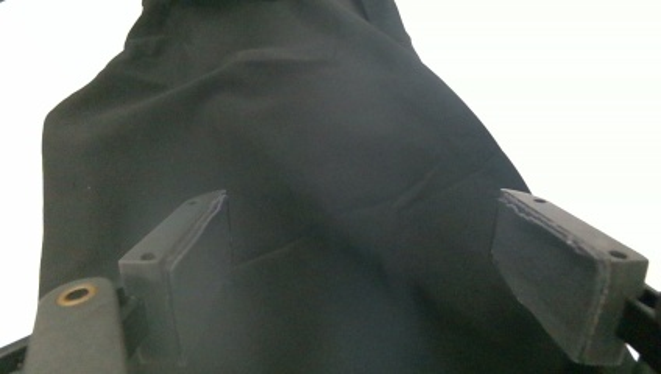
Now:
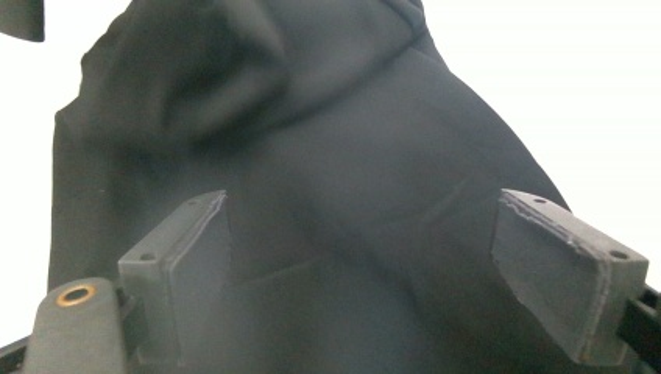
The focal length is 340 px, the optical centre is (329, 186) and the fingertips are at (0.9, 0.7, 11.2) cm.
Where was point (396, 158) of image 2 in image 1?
[370, 149]
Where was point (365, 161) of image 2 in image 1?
[341, 153]
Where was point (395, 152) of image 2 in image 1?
[369, 143]
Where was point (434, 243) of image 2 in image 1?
[405, 227]
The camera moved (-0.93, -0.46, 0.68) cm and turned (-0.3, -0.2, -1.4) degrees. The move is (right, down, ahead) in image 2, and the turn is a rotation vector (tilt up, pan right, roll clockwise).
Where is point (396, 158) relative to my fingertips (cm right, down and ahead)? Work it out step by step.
Match in image 1: (370, 149)
Lens distortion: small
Without the rotation = (370, 149) rotated by (0.3, 0.2, 1.4) degrees = (372, 148)
Disparity in x = 372 - 396 = -24 px
Pixels from centre = 372 - 329 = 43 px
Depth = (focal length * move right - pixels from centre * move ahead) / disparity = (340 * (-0.93) - 43 * 0.68) / (-24) = (-316.2 - 29.24) / (-24) = -345.44 / (-24) = 14.4 cm
Right of the camera = (x - centre x) * depth / focal length = (396 - 329) * 14.4 / 340 = 2.8 cm
Down from the camera = (y - centre y) * depth / focal length = (158 - 186) * 14.4 / 340 = -1.2 cm
From the fingertips = (right, down, depth) - fingertips = (2.8, -1.2, 14.4) - (0.9, 0.7, 11.2) = (1.9, -1.9, 3.2) cm
Would the fingertips close on that exact spot? no
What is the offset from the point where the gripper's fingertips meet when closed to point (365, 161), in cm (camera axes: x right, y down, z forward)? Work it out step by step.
Match in image 1: (341, 153)
Lens distortion: small
Without the rotation = (341, 153) rotated by (0.3, 0.2, 1.4) degrees = (343, 152)
Disparity in x = 343 - 365 = -22 px
Pixels from centre = 343 - 329 = 14 px
Depth = (focal length * move right - pixels from centre * move ahead) / disparity = (340 * (-0.93) - 14 * 0.68) / (-22) = (-316.2 - 9.52) / (-22) = -325.72 / (-22) = 14.8 cm
Right of the camera = (x - centre x) * depth / focal length = (365 - 329) * 14.8 / 340 = 1.6 cm
Down from the camera = (y - centre y) * depth / focal length = (161 - 186) * 14.8 / 340 = -1.1 cm
From the fingertips = (right, down, depth) - fingertips = (1.6, -1.1, 14.8) - (0.9, 0.7, 11.2) = (0.7, -1.8, 3.6) cm
Would the fingertips close on that exact spot? no
